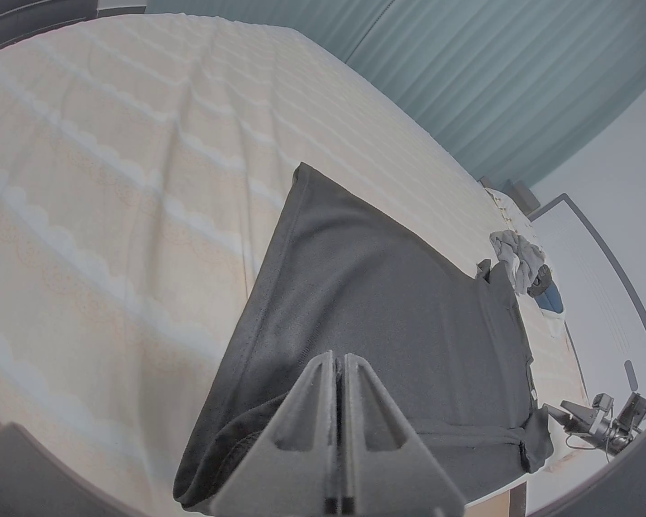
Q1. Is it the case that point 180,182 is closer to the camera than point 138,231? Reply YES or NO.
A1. NO

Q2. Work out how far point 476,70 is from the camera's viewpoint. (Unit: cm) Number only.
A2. 102.0

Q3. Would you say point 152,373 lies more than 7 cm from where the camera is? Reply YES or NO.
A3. YES

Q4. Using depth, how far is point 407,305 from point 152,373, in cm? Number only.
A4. 23.5

